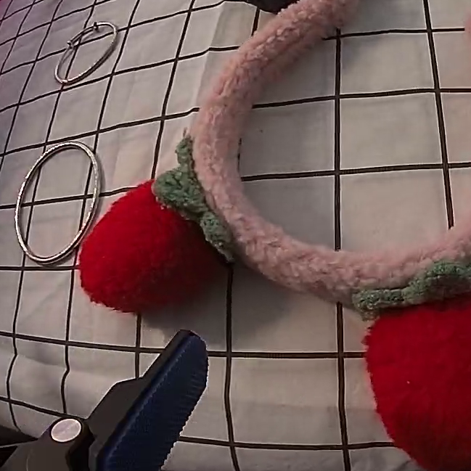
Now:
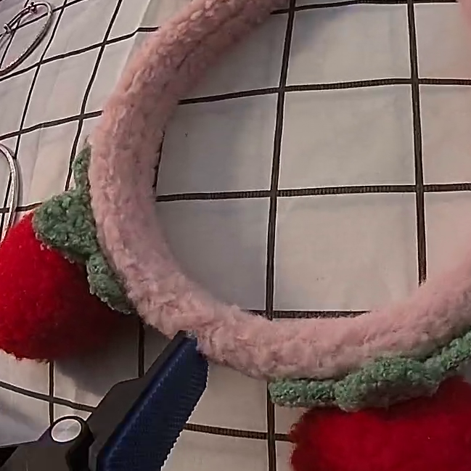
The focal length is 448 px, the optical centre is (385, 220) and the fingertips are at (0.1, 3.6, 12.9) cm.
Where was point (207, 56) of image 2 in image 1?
[275, 72]
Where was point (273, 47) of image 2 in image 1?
[326, 66]
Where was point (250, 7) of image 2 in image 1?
[309, 35]
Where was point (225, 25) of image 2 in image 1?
[290, 48]
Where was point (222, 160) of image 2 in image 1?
[292, 150]
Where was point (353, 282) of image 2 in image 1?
[400, 232]
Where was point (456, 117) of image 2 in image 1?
[470, 116]
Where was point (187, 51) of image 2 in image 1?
[262, 67]
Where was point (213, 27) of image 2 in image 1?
[282, 49]
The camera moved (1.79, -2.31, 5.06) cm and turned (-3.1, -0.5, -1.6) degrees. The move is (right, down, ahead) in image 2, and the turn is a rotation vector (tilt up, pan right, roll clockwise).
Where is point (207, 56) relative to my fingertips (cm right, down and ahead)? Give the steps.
Match in image 1: (275, 72)
Lens distortion: too large to triangulate
Depth ~ 15.1 cm
Right of the camera ~ -6.7 cm
Down from the camera ~ -6.1 cm
Offset = (right, down, depth) - fingertips = (-6.7, -6.1, 15.1) - (0.1, 3.6, 12.9) = (-6.8, -9.7, 2.2) cm
Would closing now pinch that exact spot? no
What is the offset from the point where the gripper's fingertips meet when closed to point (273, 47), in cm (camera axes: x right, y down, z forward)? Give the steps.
Match in image 1: (326, 66)
Lens distortion: too large to triangulate
Depth ~ 15.8 cm
Right of the camera ~ -4.2 cm
Down from the camera ~ -6.6 cm
Offset = (right, down, depth) - fingertips = (-4.2, -6.6, 15.8) - (0.1, 3.6, 12.9) = (-4.3, -10.2, 2.9) cm
Would closing now pinch that exact spot? no
